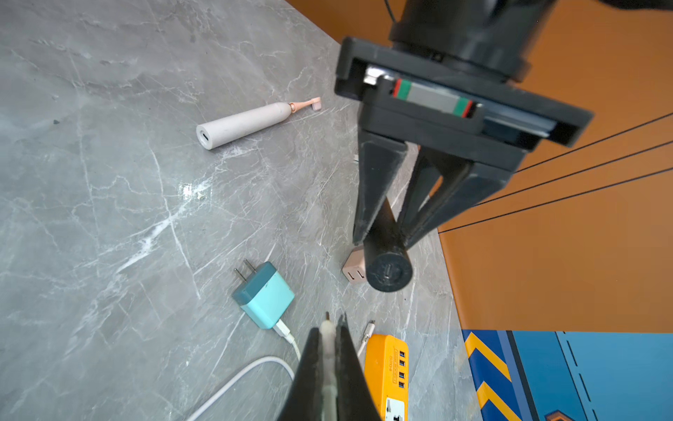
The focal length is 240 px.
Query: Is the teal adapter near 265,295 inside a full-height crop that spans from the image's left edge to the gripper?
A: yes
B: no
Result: A: yes
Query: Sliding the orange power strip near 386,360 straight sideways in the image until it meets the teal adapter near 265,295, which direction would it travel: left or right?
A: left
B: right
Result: A: left
